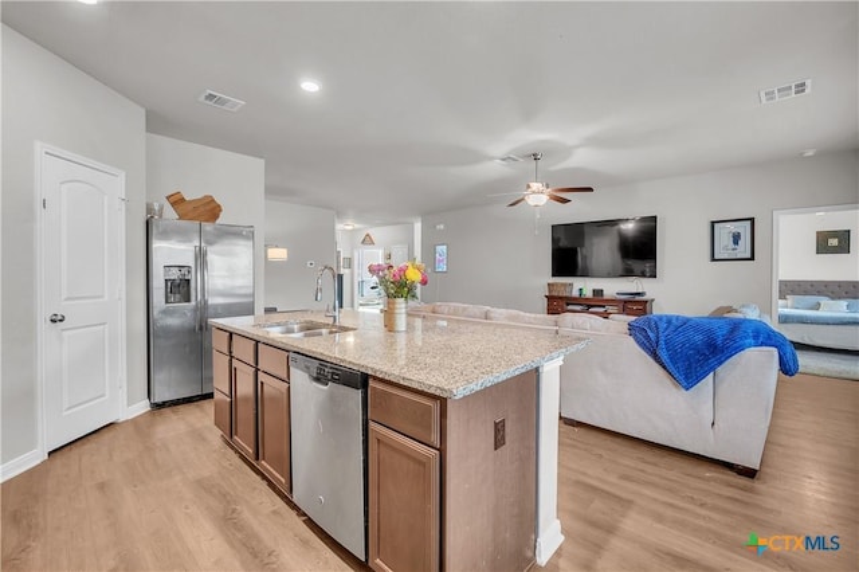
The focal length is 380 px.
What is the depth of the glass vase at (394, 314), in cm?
228.2
